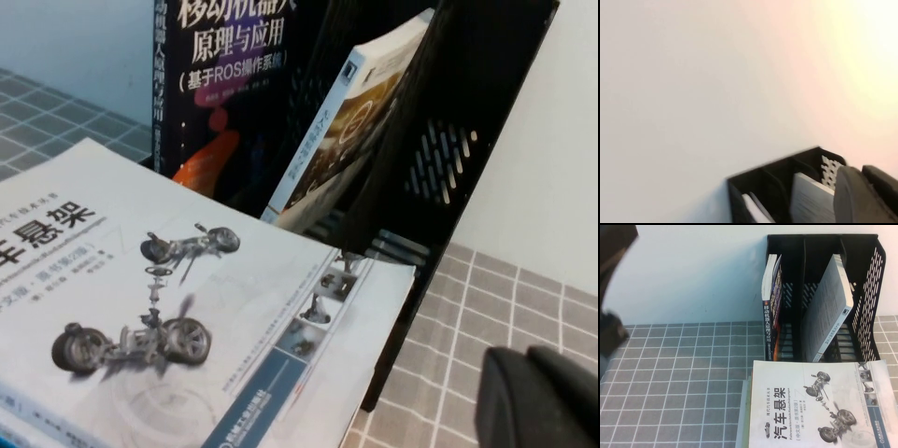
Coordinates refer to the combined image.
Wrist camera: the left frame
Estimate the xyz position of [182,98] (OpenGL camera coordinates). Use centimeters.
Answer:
(-9.0, 10.9, -44.7)

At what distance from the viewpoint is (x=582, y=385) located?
0.317 ft

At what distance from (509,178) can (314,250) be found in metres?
0.314

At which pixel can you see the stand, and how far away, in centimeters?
(448, 141), 58.3 centimeters

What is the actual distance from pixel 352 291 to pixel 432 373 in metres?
0.179

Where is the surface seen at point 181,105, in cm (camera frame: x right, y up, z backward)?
(-9.2, 10.4, -45.0)

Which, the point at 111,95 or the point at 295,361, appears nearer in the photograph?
the point at 295,361

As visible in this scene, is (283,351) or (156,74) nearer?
(283,351)

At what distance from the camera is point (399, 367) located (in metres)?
0.483

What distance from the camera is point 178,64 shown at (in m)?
0.424

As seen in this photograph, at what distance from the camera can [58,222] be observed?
355mm

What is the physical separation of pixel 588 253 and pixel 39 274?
54.2 cm

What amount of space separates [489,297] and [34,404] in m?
0.462

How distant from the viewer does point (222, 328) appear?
1.021ft

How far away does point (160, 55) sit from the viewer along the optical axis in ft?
1.363

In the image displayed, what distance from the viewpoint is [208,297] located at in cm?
32.8

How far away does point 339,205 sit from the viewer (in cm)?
66.4

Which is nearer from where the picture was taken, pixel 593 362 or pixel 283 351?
pixel 283 351
